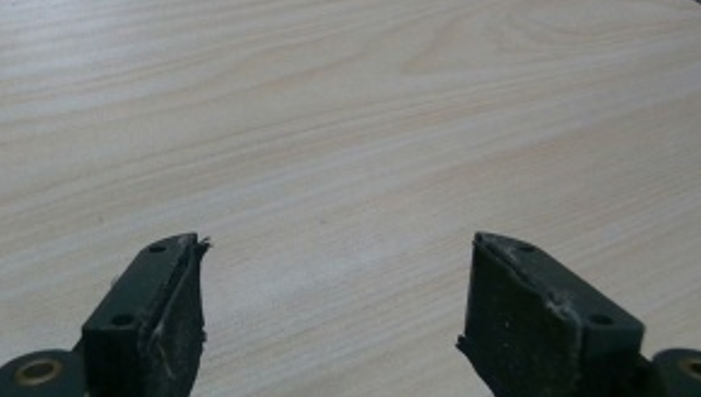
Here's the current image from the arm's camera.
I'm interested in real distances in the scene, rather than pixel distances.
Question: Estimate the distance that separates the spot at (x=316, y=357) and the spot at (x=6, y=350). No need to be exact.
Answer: They're about 9 centimetres apart.

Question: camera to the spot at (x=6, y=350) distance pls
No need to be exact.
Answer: It's roughly 13 centimetres from the lens.

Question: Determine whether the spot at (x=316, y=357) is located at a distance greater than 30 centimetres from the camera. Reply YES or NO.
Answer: NO

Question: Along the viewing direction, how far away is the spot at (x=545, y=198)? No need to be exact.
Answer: About 22 centimetres.

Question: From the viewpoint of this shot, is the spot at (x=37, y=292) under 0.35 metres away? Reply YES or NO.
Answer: YES

